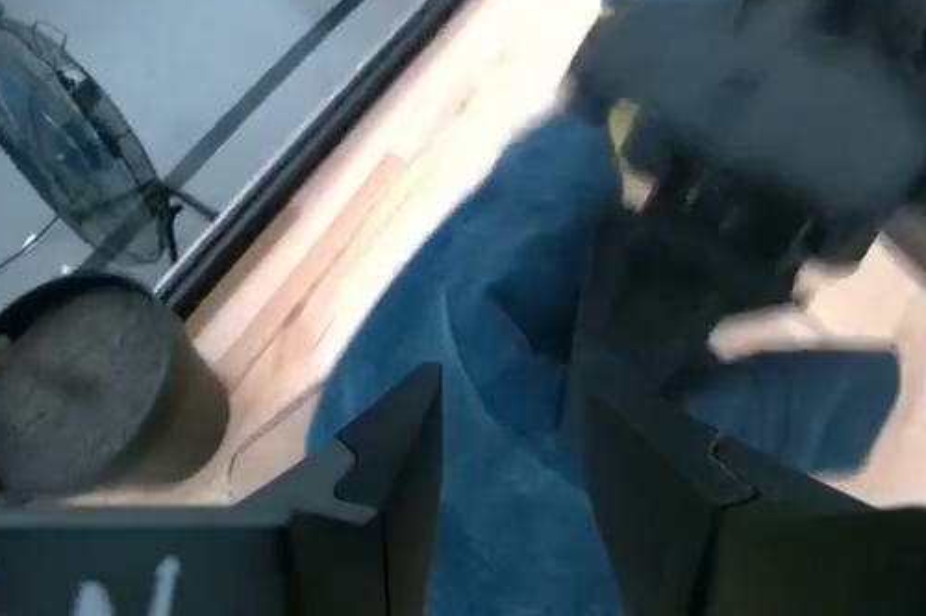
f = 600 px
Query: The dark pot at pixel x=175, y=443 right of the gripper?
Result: no
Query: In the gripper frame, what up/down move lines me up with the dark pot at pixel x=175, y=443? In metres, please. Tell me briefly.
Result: It's 0.129 metres down.
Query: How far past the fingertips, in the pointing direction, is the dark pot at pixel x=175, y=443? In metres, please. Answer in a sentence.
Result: Depth-wise, along the approach, the dark pot at pixel x=175, y=443 lies in front of the fingers by 0.172 metres.
